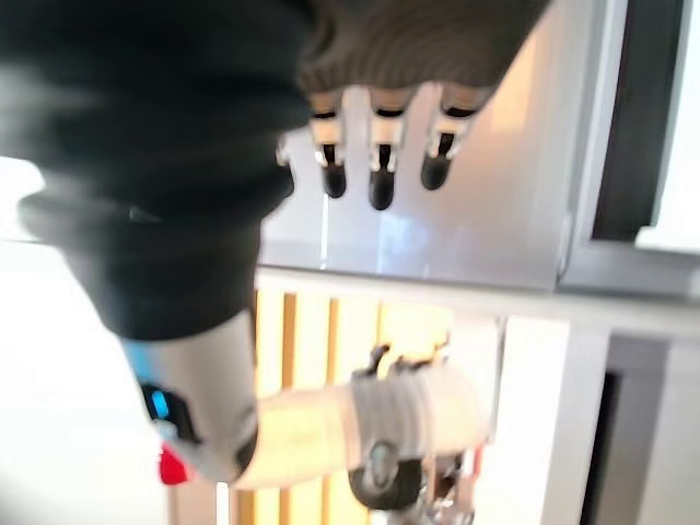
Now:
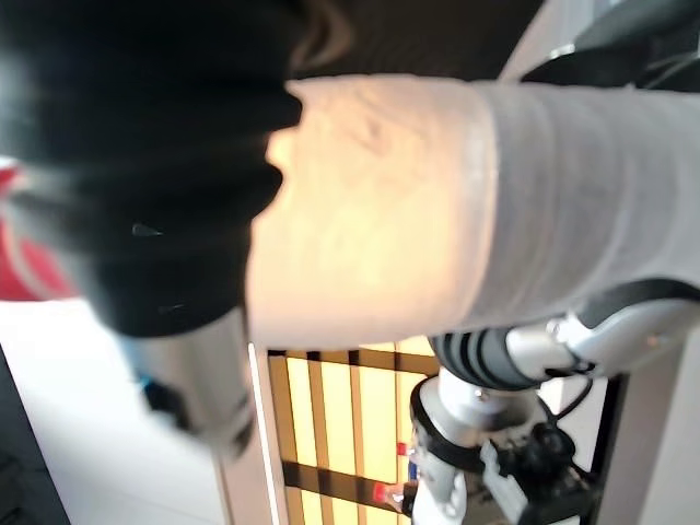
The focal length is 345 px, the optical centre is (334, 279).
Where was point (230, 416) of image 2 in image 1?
on the gripper
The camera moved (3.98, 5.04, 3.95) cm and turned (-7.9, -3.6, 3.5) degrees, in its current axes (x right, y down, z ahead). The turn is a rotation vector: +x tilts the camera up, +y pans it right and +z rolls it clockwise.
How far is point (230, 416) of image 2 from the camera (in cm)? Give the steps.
Same point in image 1: it moves with the camera, so can't triangulate
Estimated depth ≈ 11.0 cm
